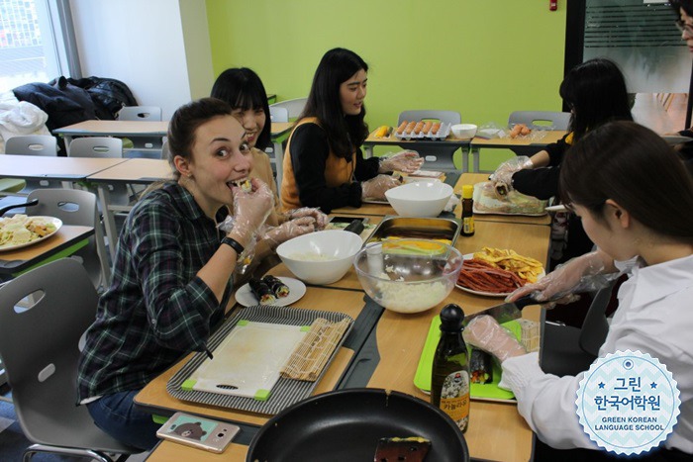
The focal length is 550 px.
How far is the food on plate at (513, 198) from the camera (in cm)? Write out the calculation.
Edge pixels: (474, 198), (547, 201)
True span ≈ 32.0 cm
Apparent span = √((547 - 474)² + (201 - 198)²) = 73 px
Depth = focal length · true span / apparent span = 550 · 32.0 / 73 = 241.1 cm
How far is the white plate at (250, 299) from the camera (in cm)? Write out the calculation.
Edge pixels: (236, 291), (306, 291)
True span ≈ 21.5 cm
Apparent span = 306 - 236 = 70 px
Depth = focal length · true span / apparent span = 550 · 21.5 / 70 = 168.9 cm
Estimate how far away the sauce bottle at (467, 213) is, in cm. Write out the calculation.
Edge pixels: (468, 184), (468, 236)
True span ≈ 19.8 cm
Apparent span = 236 - 184 = 52 px
Depth = focal length · true span / apparent span = 550 · 19.8 / 52 = 209.4 cm
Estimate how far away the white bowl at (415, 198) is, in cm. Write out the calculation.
Edge pixels: (385, 195), (454, 195)
True span ≈ 29.5 cm
Apparent span = 454 - 385 = 69 px
Depth = focal length · true span / apparent span = 550 · 29.5 / 69 = 235.1 cm
